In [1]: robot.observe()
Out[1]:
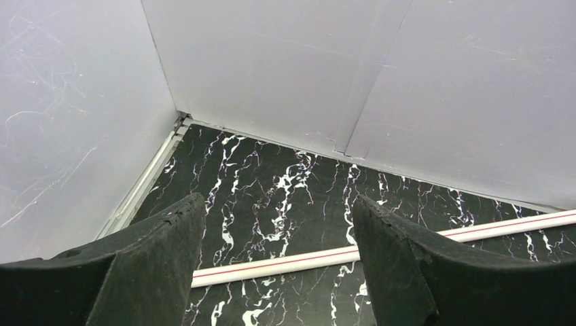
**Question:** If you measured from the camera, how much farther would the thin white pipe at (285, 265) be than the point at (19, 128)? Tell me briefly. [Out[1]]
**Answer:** 12.9 centimeters.

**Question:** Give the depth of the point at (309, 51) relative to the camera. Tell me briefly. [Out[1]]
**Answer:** That's 47.0 centimeters.

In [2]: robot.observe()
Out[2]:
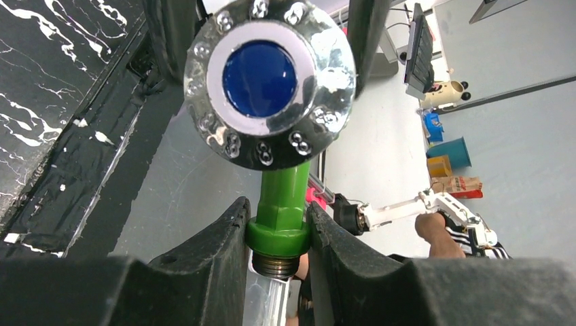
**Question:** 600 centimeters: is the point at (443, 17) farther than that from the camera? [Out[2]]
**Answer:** nope

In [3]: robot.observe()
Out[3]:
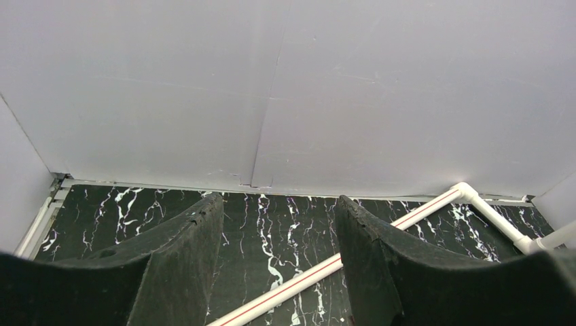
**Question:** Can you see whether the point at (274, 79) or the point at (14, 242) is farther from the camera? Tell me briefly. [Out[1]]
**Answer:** the point at (274, 79)

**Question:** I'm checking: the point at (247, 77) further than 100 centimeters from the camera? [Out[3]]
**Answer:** nope

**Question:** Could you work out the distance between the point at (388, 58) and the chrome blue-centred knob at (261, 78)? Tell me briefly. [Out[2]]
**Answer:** Around 87.5 centimeters.

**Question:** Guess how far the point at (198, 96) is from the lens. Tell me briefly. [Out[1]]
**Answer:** Somewhere near 62.3 centimeters.

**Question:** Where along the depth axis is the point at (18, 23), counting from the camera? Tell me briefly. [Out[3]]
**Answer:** Approximately 37.2 centimeters.

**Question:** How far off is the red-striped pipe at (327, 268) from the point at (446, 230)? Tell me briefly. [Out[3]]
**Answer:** About 32.4 centimeters.

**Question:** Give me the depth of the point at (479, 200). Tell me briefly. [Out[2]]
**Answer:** That's 208.2 centimeters.

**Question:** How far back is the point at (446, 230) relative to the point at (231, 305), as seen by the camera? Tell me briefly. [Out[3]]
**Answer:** My estimate is 18.6 centimeters.

